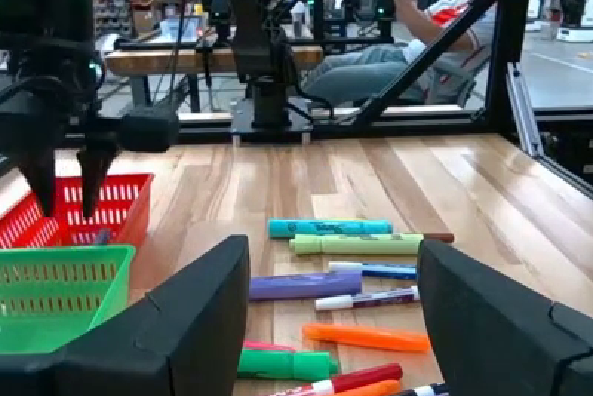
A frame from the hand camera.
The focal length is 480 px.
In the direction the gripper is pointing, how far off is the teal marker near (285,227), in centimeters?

33.4 cm.

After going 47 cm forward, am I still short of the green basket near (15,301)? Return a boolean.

False

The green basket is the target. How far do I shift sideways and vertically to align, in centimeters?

Left: 22.4 cm / down: 15.2 cm.

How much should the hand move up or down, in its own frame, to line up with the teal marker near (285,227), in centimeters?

Down: 15.0 cm.

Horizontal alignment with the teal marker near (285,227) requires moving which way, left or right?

Left.

